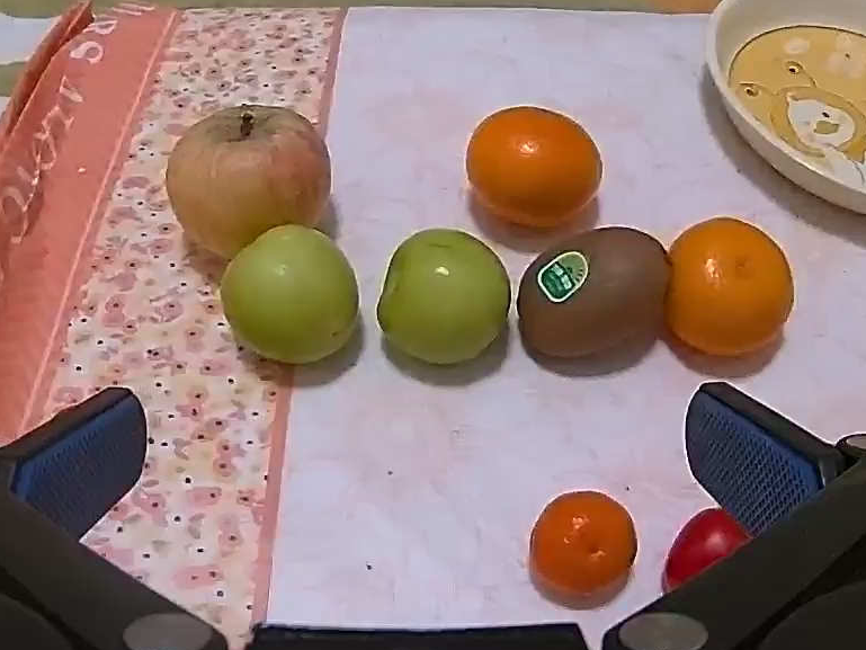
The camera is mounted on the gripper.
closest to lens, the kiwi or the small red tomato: The small red tomato.
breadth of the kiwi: 6.0cm.
